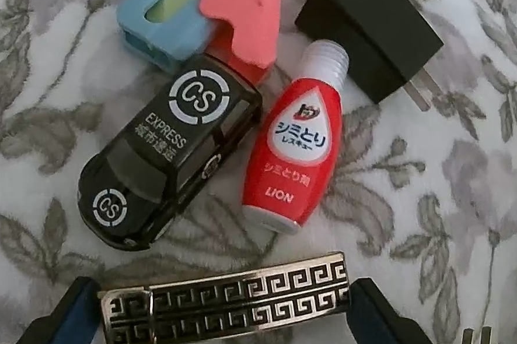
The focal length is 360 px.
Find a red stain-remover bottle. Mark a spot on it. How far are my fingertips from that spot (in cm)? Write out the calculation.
Where the fingertips would meet: at (220, 280), depth ≈ 13.1 cm
Red stain-remover bottle: at (292, 161), depth ≈ 10.8 cm
Ahead = object depth − fingertip depth = 10.8 − 13.1 = -2.3 cm
Right of the fingertips ≈ 2.2 cm
Down from the fingertips ≈ -4.3 cm
Distance = √(ahead² + right² + down²) = √((-2.3)² + 2.2² + (-4.3)²) = 5.3 cm
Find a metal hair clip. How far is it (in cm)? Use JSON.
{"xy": [296, 292], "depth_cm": 10.7}
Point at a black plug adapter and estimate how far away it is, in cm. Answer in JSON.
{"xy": [357, 8], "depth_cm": 11.4}
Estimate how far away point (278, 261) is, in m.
0.119
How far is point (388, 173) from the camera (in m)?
0.130
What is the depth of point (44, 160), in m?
0.118
